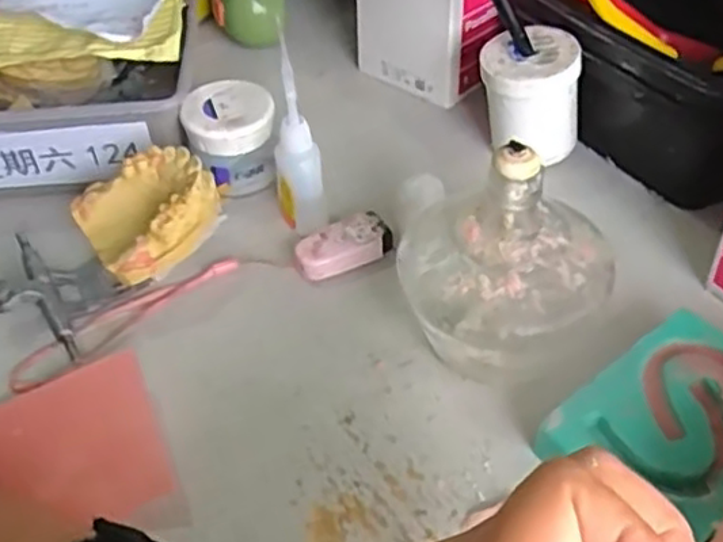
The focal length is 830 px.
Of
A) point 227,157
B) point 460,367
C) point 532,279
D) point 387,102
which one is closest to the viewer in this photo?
point 532,279

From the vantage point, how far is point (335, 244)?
42.6 cm

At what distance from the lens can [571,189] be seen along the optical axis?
0.50 meters

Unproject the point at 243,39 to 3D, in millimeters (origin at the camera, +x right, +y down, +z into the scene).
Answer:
(-87, -171, 606)

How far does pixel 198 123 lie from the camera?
0.44 metres

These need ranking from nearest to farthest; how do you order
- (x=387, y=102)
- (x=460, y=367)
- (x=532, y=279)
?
(x=532, y=279) < (x=460, y=367) < (x=387, y=102)

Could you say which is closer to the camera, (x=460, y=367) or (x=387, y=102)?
(x=460, y=367)

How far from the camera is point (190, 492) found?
34.1 centimetres

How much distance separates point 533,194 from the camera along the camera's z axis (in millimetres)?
335

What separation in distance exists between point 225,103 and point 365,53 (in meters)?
0.15

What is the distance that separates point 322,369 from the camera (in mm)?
386

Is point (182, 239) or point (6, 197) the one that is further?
point (6, 197)

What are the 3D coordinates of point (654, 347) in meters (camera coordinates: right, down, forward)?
(0.132, 0.034, 0.368)

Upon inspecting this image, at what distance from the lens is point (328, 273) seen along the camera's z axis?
42.4 cm

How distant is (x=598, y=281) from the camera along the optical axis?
351 mm

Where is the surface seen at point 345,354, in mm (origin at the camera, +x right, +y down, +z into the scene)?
(-7, 39, 391)

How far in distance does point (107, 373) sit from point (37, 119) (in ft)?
0.48

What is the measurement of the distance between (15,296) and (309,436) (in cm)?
15.6

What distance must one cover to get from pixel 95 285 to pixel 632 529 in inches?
12.07

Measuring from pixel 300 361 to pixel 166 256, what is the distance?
0.08 metres

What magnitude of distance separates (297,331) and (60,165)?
0.17 meters

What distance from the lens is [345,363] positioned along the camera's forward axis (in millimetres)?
388
